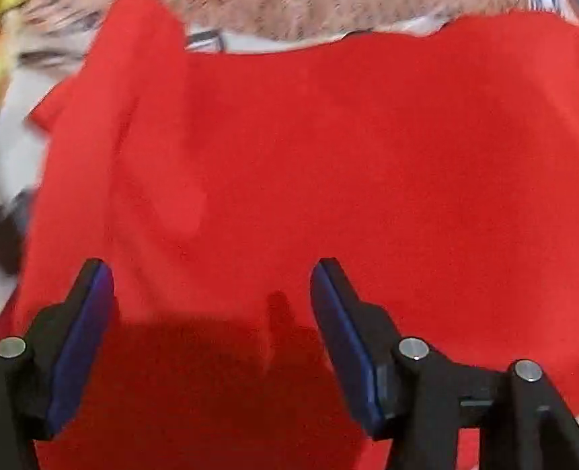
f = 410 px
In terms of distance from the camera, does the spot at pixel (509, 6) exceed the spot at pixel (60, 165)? yes
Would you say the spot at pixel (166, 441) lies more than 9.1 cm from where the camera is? yes
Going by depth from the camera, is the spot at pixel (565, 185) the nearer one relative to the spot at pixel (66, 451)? no
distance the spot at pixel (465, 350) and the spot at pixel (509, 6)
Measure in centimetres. 28.1
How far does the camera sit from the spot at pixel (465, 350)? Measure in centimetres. 15.3
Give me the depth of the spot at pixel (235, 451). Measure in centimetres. 14.6
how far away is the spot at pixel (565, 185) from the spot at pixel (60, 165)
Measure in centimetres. 24.3
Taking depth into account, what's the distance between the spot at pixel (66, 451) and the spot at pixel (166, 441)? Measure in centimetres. 4.3
